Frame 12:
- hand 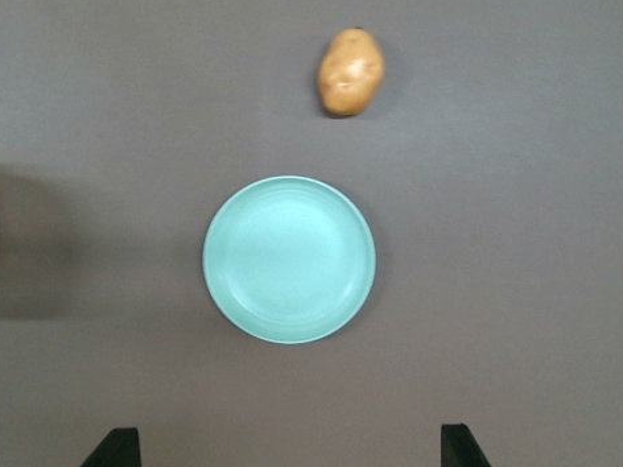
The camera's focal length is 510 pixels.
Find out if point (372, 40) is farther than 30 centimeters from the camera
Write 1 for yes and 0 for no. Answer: 1
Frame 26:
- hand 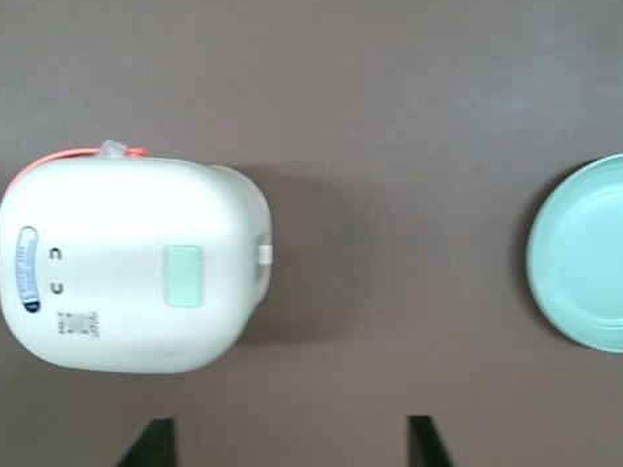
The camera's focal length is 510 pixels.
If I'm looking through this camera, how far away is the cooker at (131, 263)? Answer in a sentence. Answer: The cooker at (131, 263) has a depth from the camera of 36.2 centimeters.
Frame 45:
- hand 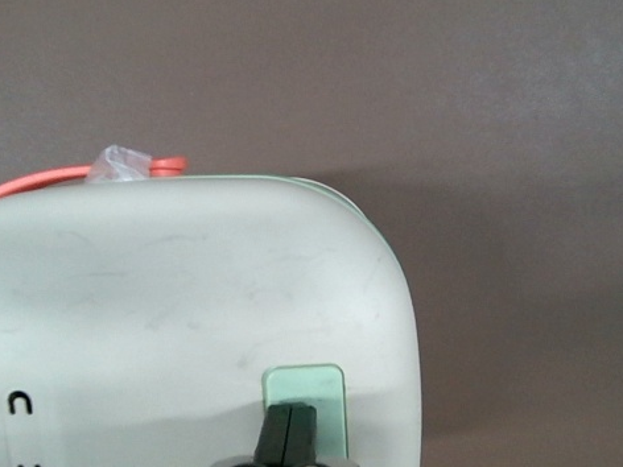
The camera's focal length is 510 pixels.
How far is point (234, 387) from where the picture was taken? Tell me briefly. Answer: The range from the camera to point (234, 387) is 16.0 centimeters.
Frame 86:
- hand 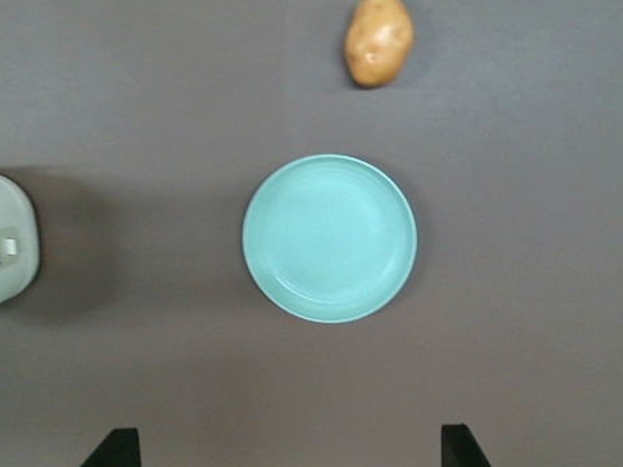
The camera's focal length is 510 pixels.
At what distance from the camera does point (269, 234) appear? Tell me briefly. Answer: Looking through the camera, point (269, 234) is about 59.7 centimeters away.
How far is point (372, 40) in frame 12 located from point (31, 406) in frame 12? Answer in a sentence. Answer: The distance of point (372, 40) in frame 12 from point (31, 406) in frame 12 is about 60.8 centimeters.
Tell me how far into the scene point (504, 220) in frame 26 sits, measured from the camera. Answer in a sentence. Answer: Along the camera's viewing axis, point (504, 220) in frame 26 is 51.4 centimeters out.
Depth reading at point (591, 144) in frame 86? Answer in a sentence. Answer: The distance between the camera and point (591, 144) in frame 86 comes out to 56.0 centimeters.
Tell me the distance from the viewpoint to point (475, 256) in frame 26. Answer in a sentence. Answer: The range from the camera to point (475, 256) in frame 26 is 52.0 centimeters.
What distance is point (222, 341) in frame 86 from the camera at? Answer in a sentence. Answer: Point (222, 341) in frame 86 appears at a camera distance of 64.6 centimeters.
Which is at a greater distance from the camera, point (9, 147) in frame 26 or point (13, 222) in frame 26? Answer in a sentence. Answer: Seen from the camera, of point (9, 147) in frame 26 and point (13, 222) in frame 26 the further one is point (9, 147) in frame 26.
